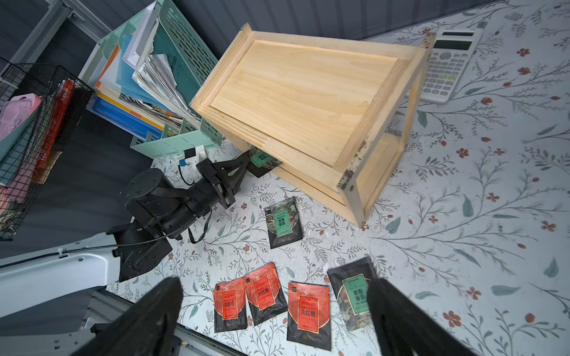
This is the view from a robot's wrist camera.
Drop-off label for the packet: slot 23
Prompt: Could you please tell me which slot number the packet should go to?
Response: The packet should go to slot 23.

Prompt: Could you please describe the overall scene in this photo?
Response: A black robotic gripper on a white arm is reaching towards a light wooden box-like stand on a table with a floral covering. Several red-and-black and green-and-black packets lie on the table, and a calculator sits behind the stand. A green basket of papers and a black wire basket are on the left.

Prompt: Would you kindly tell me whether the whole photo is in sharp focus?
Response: No, the dark shapes along the bottom edge are blurry, while most of the rest is reasonably clear.

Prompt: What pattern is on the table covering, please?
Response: It has a pattern of leafy sprigs and small reddish flowers on a pale background.

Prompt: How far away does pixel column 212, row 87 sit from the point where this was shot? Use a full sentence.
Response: Seen from the camera, pixel column 212, row 87 lies at a depth of 36.0 centimetres.

